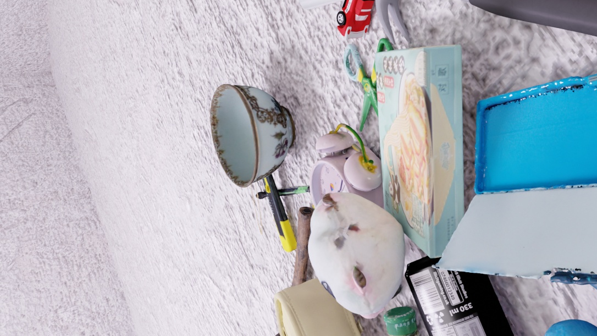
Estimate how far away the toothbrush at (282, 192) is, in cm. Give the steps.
Opposite edges: (256, 195), (309, 189)
True span across the view: about 9.2 cm
Span in the image = sqrt((309 - 256)^2 + (195 - 189)^2) = 53 px
Focal length: about 500 px
Depth = focal length * true span / span in the image = 500 * 9.2 / 53 = 86.8 cm
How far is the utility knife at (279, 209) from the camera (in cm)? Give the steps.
Opposite edges: (267, 176), (292, 251)
True span across the view: about 13.4 cm
Span in the image = sqrt((292 - 267)^2 + (251 - 176)^2) = 79 px
Depth = focal length * true span / span in the image = 500 * 13.4 / 79 = 84.8 cm
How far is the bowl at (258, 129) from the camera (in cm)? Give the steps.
Opposite edges: (246, 86), (246, 187)
True span across the view: about 16.0 cm
Span in the image = 187 - 86 = 101 px
Depth = focal length * true span / span in the image = 500 * 16.0 / 101 = 79.2 cm
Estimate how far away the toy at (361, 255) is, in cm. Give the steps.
Opposite edges: (356, 194), (356, 314)
True span across the view: about 13.3 cm
Span in the image = 314 - 194 = 120 px
Depth = focal length * true span / span in the image = 500 * 13.3 / 120 = 55.4 cm
